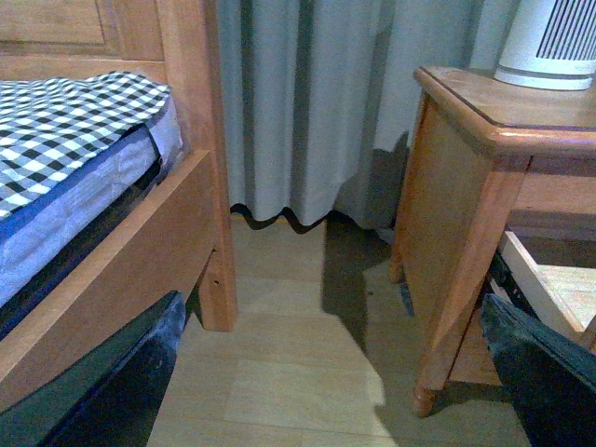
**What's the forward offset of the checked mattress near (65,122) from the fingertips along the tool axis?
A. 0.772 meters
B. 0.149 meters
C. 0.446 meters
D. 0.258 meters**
D. 0.258 meters

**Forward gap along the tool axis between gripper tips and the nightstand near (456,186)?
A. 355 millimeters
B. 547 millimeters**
A. 355 millimeters

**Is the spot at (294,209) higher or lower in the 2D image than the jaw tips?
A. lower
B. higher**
B. higher

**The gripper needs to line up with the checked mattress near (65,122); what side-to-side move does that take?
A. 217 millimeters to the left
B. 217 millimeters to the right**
A. 217 millimeters to the left

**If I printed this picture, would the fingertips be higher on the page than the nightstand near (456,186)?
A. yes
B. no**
B. no

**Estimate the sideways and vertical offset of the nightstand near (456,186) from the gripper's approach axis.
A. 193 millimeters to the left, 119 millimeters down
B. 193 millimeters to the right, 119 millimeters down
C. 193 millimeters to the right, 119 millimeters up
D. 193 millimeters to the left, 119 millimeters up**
B. 193 millimeters to the right, 119 millimeters down

